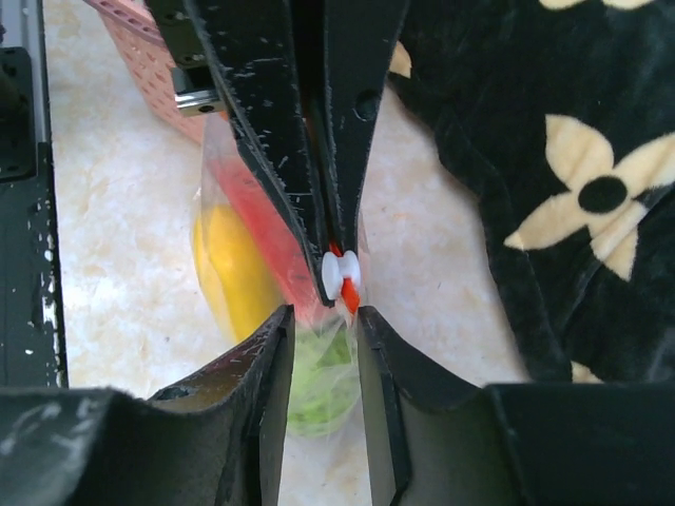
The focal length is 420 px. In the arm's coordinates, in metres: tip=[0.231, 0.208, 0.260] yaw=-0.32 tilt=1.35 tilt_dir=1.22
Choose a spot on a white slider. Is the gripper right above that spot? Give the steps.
White slider: at (339, 269)
Going straight down, the gripper lands at: (291, 406)
Gap right in the image ~ 0.004 m
Gap up in the image ~ 0.015 m
Image right, in the arm's axes = (cos(yaw), sin(yaw)) = (cos(-0.32), sin(-0.32)) = (0.949, -0.315)
Image up, in the arm's axes = (-sin(yaw), cos(yaw)) = (0.315, 0.949)
Move = gap right * image right + gap up * image up = 0.004 * (0.949, -0.315) + 0.015 * (0.315, 0.949) = (0.009, 0.013) m
Target = tip + move = (0.231, 0.208) + (0.009, 0.013) = (0.240, 0.221) m
Distance to move = sqrt(0.009**2 + 0.013**2) = 0.016 m
Lined up (within 0.02 m)? 0.016 < 0.02, so yes
